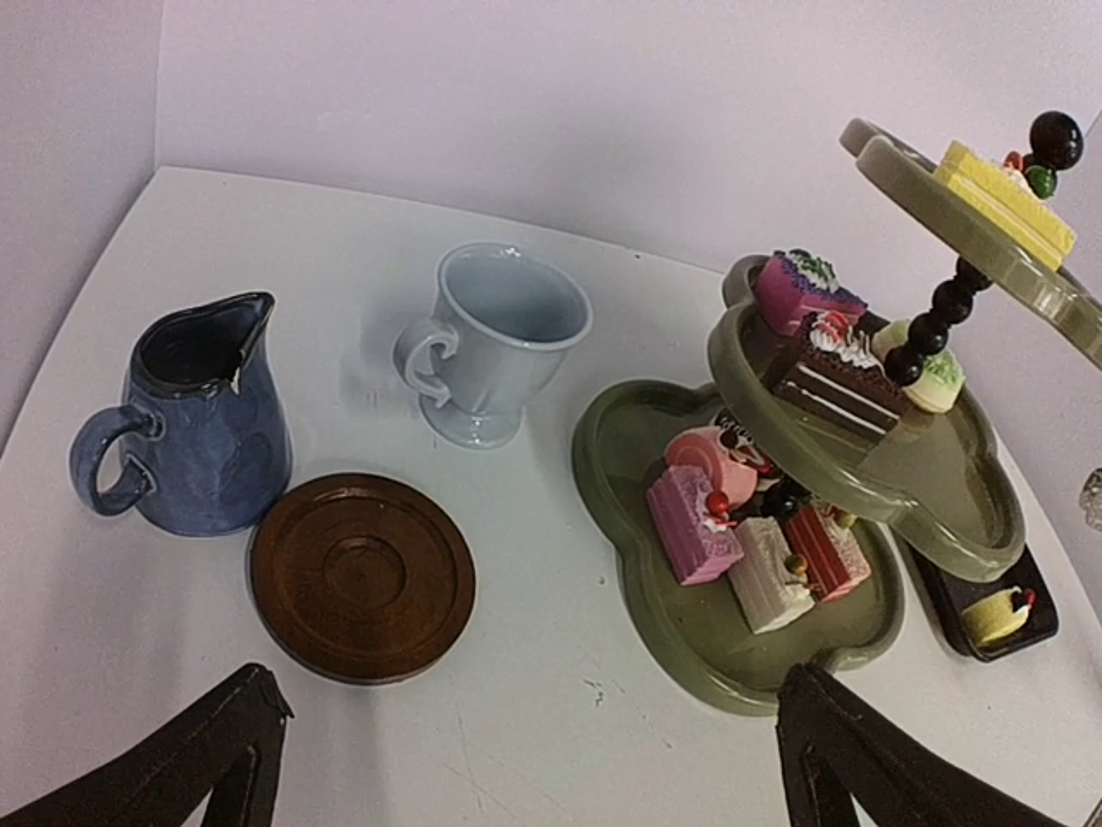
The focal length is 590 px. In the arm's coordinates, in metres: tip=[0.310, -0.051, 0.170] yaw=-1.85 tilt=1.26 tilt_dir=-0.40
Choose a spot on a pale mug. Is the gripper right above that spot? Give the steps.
Pale mug: at (503, 297)
Spot straight below the gripper: (392, 797)
Error right in the picture ≈ 0.014 m
Error up in the picture ≈ 0.258 m
Picture right, in the arm's axes = (cos(yaw), sin(yaw)) = (cos(-1.85), sin(-1.85)) = (-0.276, -0.961)
Picture up, in the arm's axes = (-sin(yaw), cos(yaw)) = (0.961, -0.276)
Move = error right × picture right + error up × picture up = 0.014 × (-0.276, -0.961) + 0.258 × (0.961, -0.276) = (0.244, -0.085) m
Goal = tip + move = (0.310, -0.051) + (0.244, -0.085) = (0.554, -0.136) m
Length of the move = √(0.244² + (-0.085)²) = 0.258 m
Lined up (within 0.02 m)? 0.258 ≥ 0.02, so no
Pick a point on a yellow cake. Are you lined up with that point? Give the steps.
Yellow cake: at (1004, 198)
Spot straight below the gripper: (392, 797)
Error right in the picture ≈ 0.162 m
Error up in the picture ≈ 0.152 m
Picture right, in the arm's axes = (cos(yaw), sin(yaw)) = (cos(-1.85), sin(-1.85)) = (-0.276, -0.961)
Picture up, in the arm's axes = (-sin(yaw), cos(yaw)) = (0.961, -0.276)
Move = error right × picture right + error up × picture up = 0.162 × (-0.276, -0.961) + 0.152 × (0.961, -0.276) = (0.101, -0.198) m
Goal = tip + move = (0.310, -0.051) + (0.101, -0.198) = (0.411, -0.249) m
Length of the move = √(0.101² + (-0.198)²) = 0.222 m
Lined up (within 0.02 m)? 0.222 ≥ 0.02, so no
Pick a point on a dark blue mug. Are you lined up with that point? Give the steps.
Dark blue mug: at (197, 426)
Spot straight below the gripper: (392, 797)
Error right in the picture ≈ -0.112 m
Error up in the picture ≈ 0.117 m
Picture right, in the arm's axes = (cos(yaw), sin(yaw)) = (cos(-1.85), sin(-1.85)) = (-0.276, -0.961)
Picture up, in the arm's axes = (-sin(yaw), cos(yaw)) = (0.961, -0.276)
Move = error right × picture right + error up × picture up = -0.112 × (-0.276, -0.961) + 0.117 × (0.961, -0.276) = (0.143, 0.075) m
Goal = tip + move = (0.310, -0.051) + (0.143, 0.075) = (0.453, 0.024) m
Length of the move = √(0.143² + 0.075²) = 0.161 m
Lined up (within 0.02 m)? 0.161 ≥ 0.02, so no
